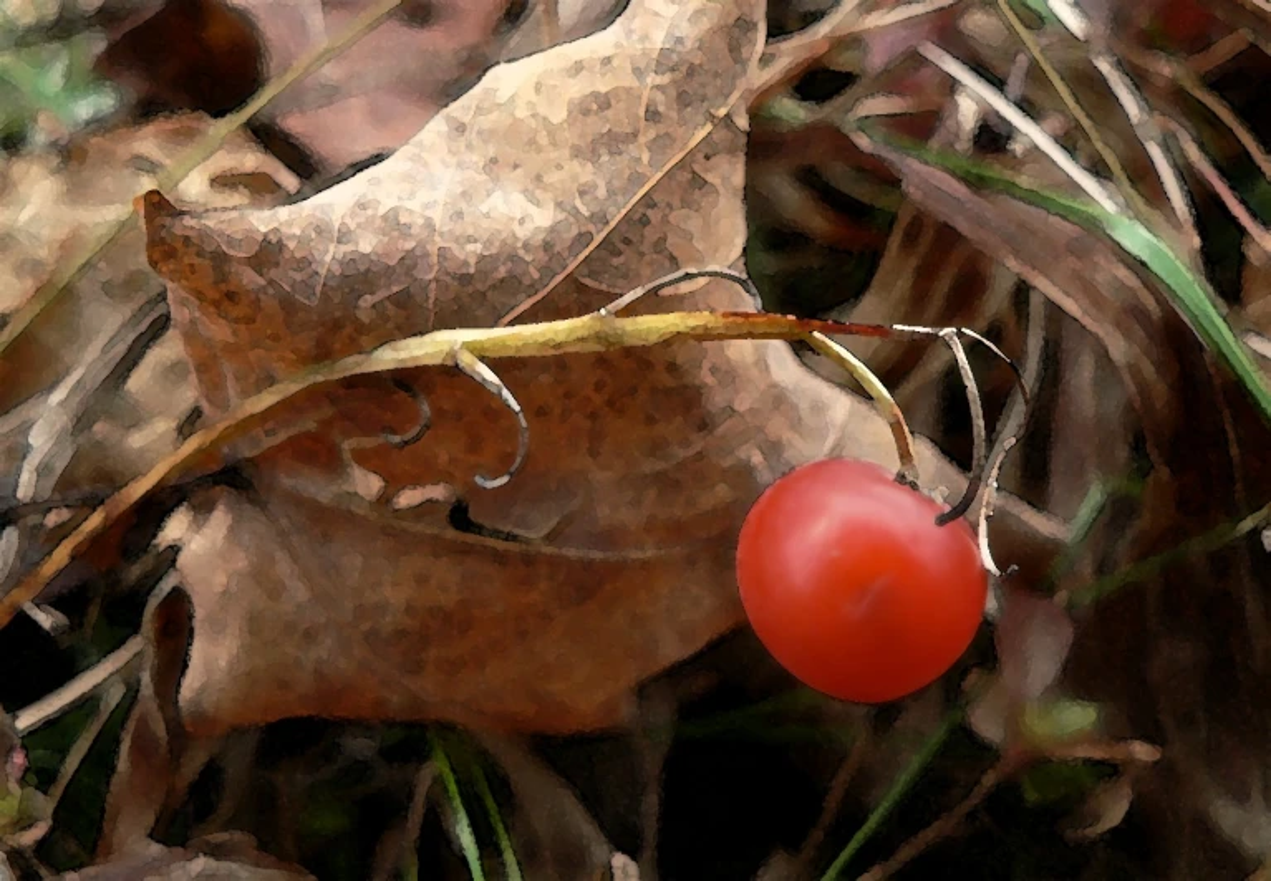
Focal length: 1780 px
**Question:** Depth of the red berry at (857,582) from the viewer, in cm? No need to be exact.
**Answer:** Somewhere near 7 centimetres.

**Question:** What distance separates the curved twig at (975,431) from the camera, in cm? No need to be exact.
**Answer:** Its depth is about 7 centimetres.

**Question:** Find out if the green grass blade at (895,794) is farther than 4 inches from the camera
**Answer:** Nope.

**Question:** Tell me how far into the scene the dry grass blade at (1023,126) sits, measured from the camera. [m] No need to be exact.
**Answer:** Its depth is about 0.09 metres.

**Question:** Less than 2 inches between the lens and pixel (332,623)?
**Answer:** Nope.

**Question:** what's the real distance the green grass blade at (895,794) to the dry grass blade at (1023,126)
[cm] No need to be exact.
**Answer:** About 3 centimetres.

